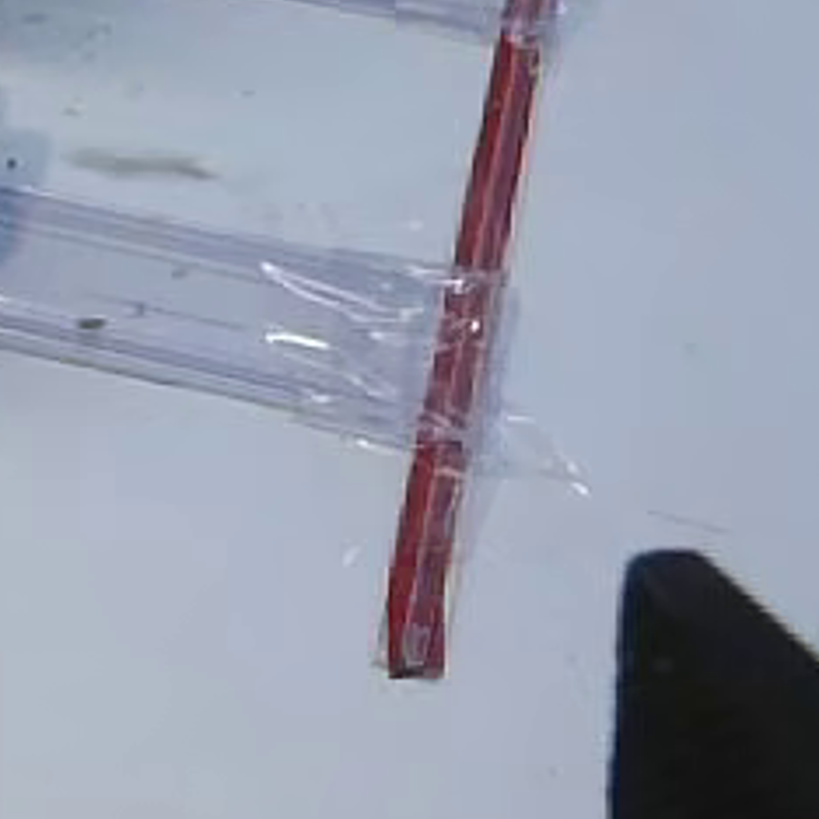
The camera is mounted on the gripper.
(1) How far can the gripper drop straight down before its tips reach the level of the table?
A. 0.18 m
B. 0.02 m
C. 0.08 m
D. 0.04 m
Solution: A
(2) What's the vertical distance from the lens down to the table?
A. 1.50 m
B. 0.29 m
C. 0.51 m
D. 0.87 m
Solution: B
